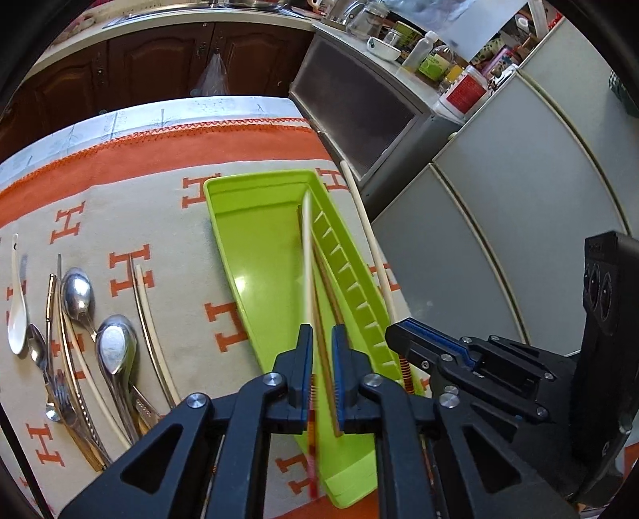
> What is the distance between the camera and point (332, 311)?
roughly 23.5 cm
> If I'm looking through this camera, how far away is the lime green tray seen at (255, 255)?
roughly 22.9 cm
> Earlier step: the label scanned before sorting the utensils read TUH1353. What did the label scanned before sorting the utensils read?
The label read TUH1353.
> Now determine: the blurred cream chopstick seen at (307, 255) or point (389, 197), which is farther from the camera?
point (389, 197)
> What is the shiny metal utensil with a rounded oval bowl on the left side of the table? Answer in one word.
Spoon
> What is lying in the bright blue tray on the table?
The tray is green; it holds chopsticks
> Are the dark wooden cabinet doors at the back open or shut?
Shut
